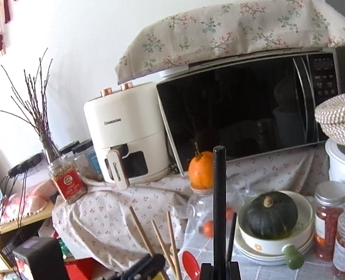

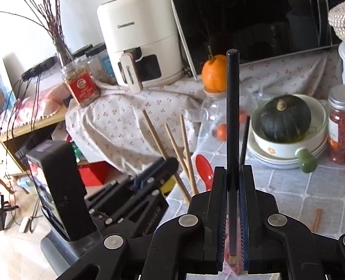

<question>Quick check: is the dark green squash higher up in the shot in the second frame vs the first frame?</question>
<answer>yes</answer>
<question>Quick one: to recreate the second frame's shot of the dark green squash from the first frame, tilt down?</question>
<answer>yes</answer>
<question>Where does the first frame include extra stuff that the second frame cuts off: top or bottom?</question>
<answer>top</answer>
